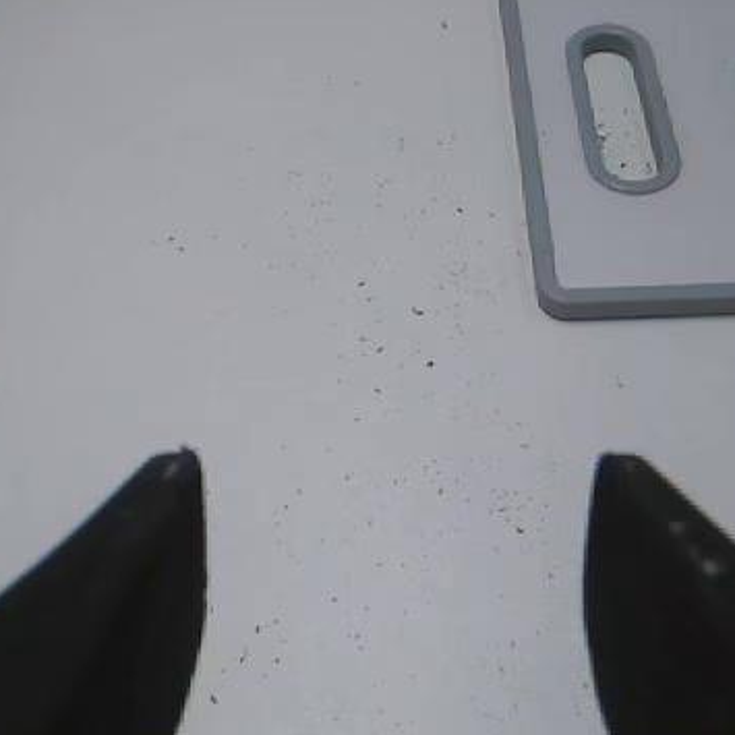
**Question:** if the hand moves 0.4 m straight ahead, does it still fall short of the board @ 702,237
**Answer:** No.

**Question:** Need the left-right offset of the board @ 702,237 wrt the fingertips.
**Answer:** The lateral offset of the board @ 702,237 from the gripper fingertips is 5 in to the right.

